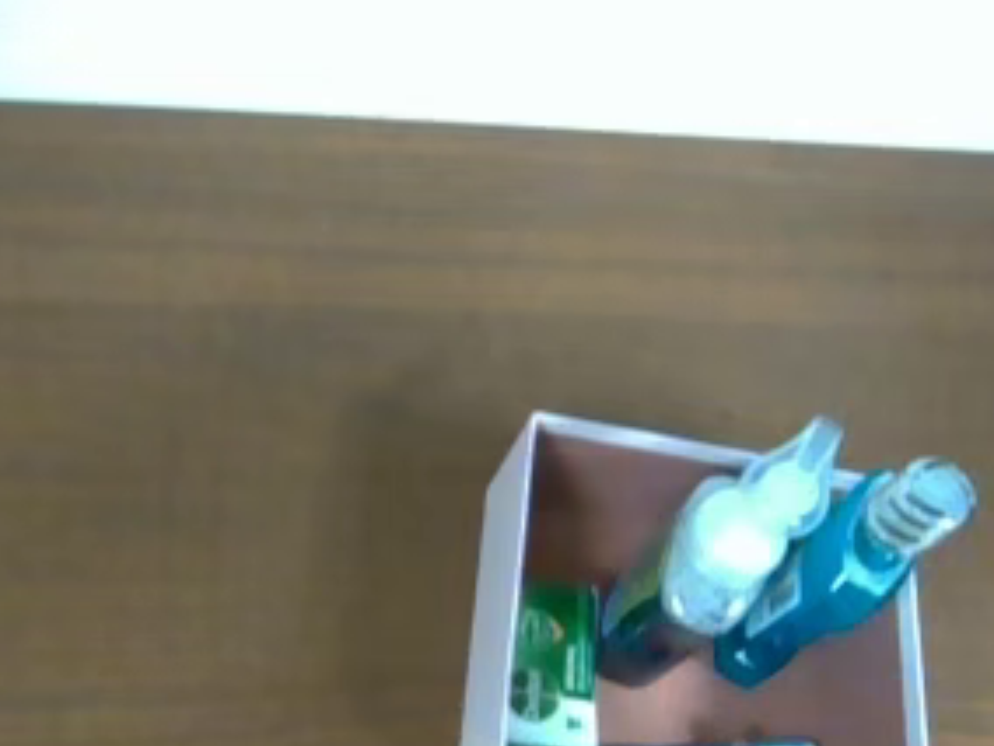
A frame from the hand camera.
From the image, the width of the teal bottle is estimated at 4.1 cm.
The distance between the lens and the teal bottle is 48.9 cm.
